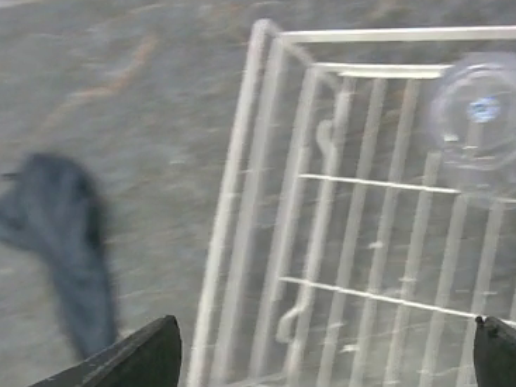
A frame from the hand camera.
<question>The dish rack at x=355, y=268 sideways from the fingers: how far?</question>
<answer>right: 2.3 centimetres</answer>
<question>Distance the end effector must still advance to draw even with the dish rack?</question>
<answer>approx. 21.7 centimetres</answer>
